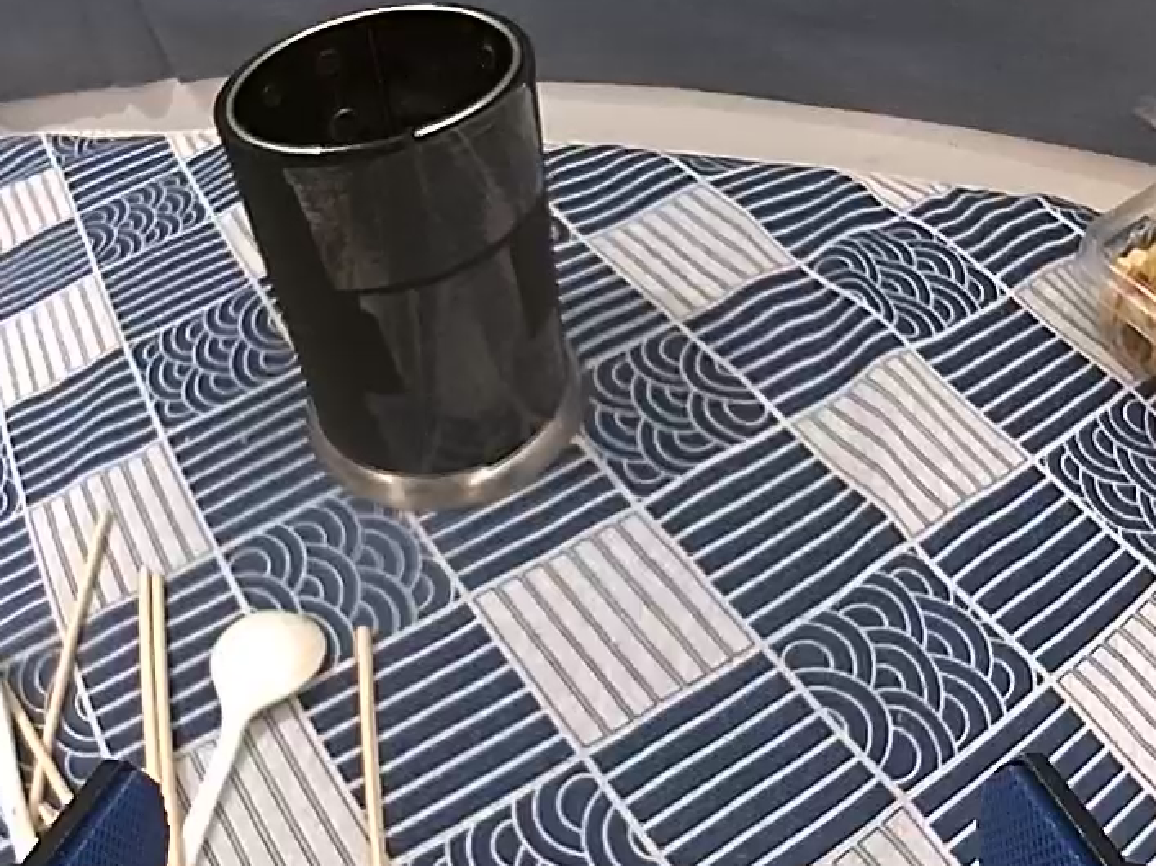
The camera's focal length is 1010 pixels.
gripper opening for the black utensil cup (meters): 0.098
distance the white spoon at (267, 657) to the black utensil cup at (458, 244) (meters): 0.160
